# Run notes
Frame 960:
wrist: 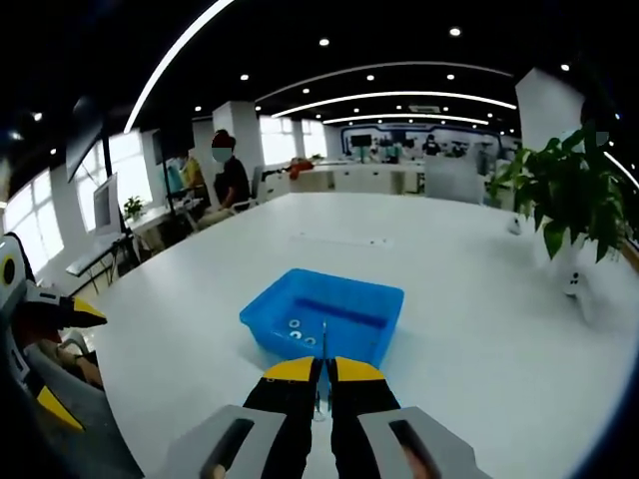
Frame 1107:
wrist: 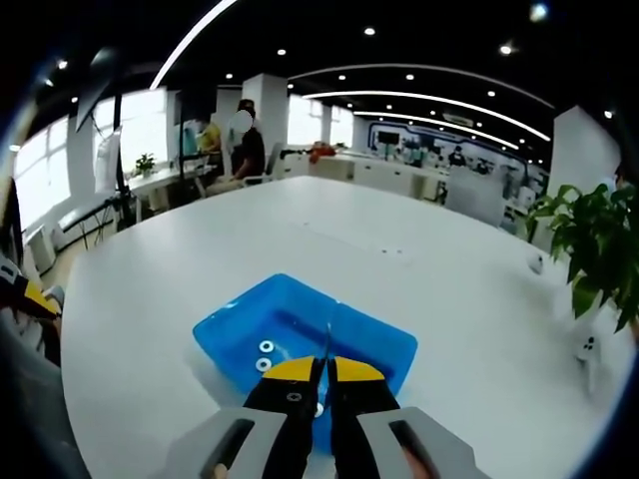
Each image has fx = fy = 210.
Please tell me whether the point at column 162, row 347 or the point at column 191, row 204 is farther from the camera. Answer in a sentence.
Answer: Between the point at column 162, row 347 and the point at column 191, row 204, the more distant from the lens is the point at column 191, row 204.
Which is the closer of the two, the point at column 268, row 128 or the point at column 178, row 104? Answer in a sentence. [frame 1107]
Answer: Looking at the point at column 268, row 128 and the point at column 178, row 104, what sits nearer the lens is the point at column 178, row 104.
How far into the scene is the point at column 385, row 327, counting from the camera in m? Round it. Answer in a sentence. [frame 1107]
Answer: The depth of the point at column 385, row 327 is 0.2 m.
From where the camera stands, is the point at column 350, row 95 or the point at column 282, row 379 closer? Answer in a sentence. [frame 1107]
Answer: Between the point at column 350, row 95 and the point at column 282, row 379, the lens is nearest to the point at column 282, row 379.
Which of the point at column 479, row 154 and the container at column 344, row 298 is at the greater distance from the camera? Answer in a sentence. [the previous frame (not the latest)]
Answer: Between the container at column 344, row 298 and the point at column 479, row 154, the one that lies farther from the camera is the point at column 479, row 154.
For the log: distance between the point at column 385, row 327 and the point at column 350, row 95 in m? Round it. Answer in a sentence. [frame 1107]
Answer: Measured in 3D, the distance from the point at column 385, row 327 to the point at column 350, row 95 is 6.1 m.
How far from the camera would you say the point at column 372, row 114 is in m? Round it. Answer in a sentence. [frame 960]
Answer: The camera sees the point at column 372, row 114 at a depth of 4.9 m.
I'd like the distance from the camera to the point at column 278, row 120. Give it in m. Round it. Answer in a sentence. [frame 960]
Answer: The z-distance from the camera to the point at column 278, row 120 is 4.9 m.
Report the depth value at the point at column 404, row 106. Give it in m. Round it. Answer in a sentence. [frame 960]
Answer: The range from the camera to the point at column 404, row 106 is 4.3 m.
